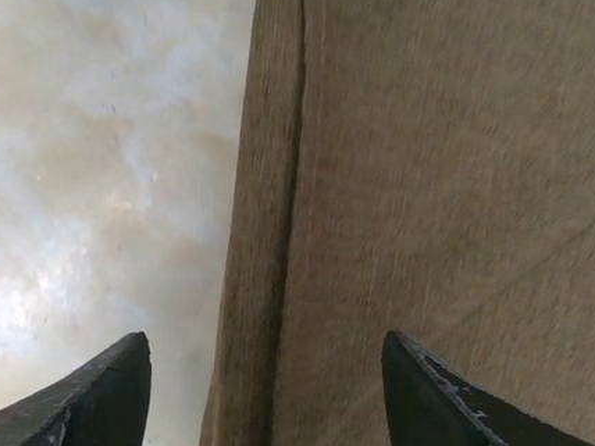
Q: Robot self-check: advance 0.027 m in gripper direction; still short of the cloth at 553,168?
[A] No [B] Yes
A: B
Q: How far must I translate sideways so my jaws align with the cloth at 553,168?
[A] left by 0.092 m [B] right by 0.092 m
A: B
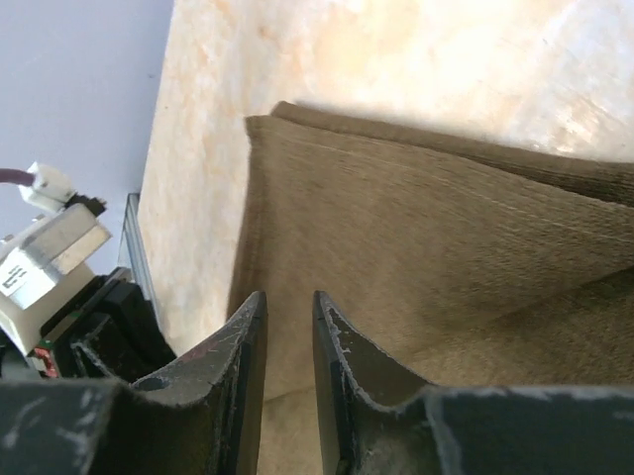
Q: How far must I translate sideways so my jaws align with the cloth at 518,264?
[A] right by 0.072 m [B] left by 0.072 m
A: A
